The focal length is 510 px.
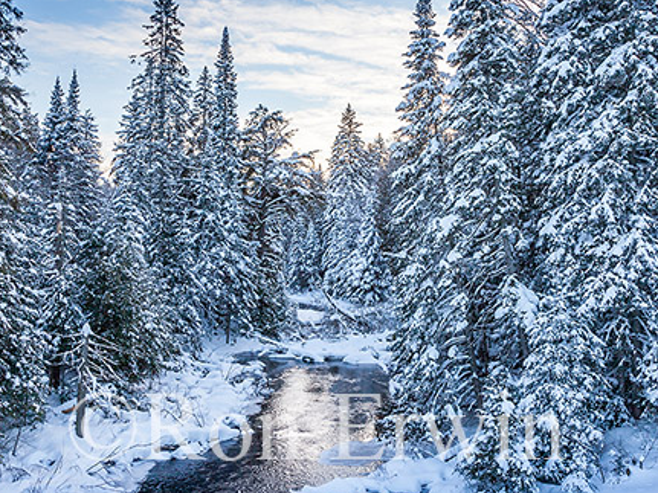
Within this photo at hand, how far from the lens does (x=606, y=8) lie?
38.9ft

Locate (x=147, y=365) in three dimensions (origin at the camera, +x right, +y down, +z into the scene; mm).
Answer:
(-6931, 4492, 19782)

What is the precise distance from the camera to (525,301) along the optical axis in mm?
11799

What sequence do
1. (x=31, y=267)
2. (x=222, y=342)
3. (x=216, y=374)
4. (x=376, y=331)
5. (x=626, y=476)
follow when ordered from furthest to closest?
(x=376, y=331)
(x=222, y=342)
(x=216, y=374)
(x=31, y=267)
(x=626, y=476)

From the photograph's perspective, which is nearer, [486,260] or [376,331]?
[486,260]

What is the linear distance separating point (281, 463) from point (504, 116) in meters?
11.6

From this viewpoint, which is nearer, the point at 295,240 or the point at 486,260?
the point at 486,260

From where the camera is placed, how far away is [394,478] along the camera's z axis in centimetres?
1365

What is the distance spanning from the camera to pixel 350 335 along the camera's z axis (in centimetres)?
3849

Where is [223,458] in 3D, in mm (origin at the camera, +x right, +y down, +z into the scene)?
(-3173, 6359, 15831)

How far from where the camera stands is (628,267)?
1027 centimetres

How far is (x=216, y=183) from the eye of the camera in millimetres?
28474

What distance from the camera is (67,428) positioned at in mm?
15926

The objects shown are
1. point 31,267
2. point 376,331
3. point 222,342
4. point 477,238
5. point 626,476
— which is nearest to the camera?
point 626,476

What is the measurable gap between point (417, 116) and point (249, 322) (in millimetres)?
19267

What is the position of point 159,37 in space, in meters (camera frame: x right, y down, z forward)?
(-9.68, -12.01, 28.28)

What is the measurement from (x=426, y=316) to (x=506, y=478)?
470 cm

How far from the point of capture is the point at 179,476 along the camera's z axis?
47.3 ft

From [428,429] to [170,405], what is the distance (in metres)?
9.98

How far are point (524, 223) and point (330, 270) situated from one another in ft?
110

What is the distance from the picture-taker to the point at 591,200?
1093 centimetres

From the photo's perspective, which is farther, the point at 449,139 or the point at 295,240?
the point at 295,240

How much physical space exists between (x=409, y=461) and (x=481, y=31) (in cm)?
1180
